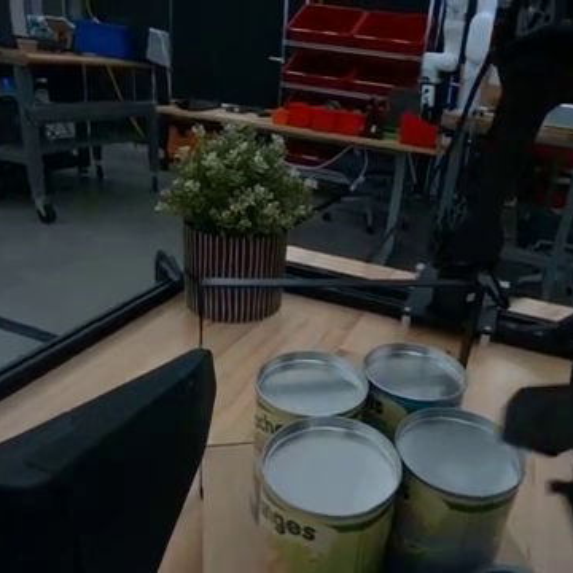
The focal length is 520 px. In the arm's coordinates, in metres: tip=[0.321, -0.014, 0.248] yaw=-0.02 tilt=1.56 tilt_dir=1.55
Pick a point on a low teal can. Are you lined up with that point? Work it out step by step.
Low teal can: at (414, 374)
Spot straight below the gripper: below the image
Offset right in the image ≈ 0.043 m
Offset up in the image ≈ 0.200 m
Image right, in the arm's axes = (cos(yaw), sin(yaw)) = (cos(-0.02), sin(-0.02)) = (1.000, -0.020)
Image up, in the arm's axes = (-sin(yaw), cos(yaw)) = (0.020, 1.000)
Move = offset right × image right + offset up × image up = 0.043 × (1.000, -0.020) + 0.200 × (0.020, 1.000) = (0.047, 0.199) m
Target = tip + move = (0.321, -0.014) + (0.047, 0.199) = (0.368, 0.185) m
Length of the move = √(0.047² + 0.199²) = 0.204 m
Lined up (within 0.02 m)? 0.204 ≥ 0.02, so no
